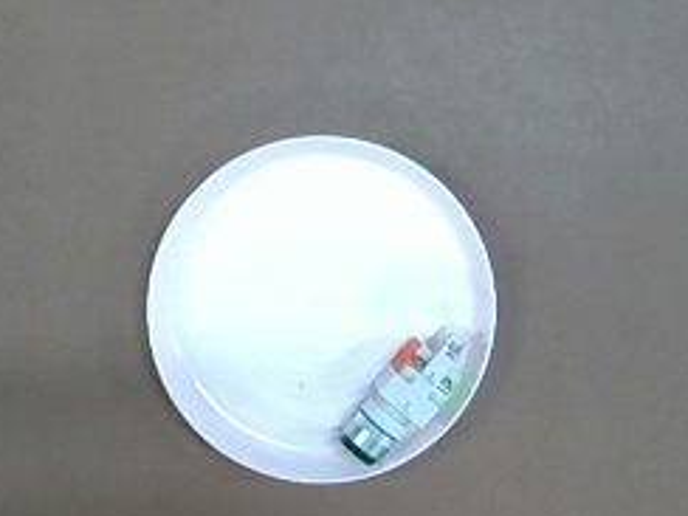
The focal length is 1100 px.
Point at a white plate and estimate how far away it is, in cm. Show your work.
Pixel: (297, 280)
Edge pixels: (145, 310), (497, 310)
Span in the image = 497 − 145 = 352 px
Physical span ≈ 18.6 cm
Depth = focal length × physical span / span in the image = 1100 × 18.6 / 352 = 58.1 cm
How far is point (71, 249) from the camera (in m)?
0.59
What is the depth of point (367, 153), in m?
0.57
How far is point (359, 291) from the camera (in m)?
0.59
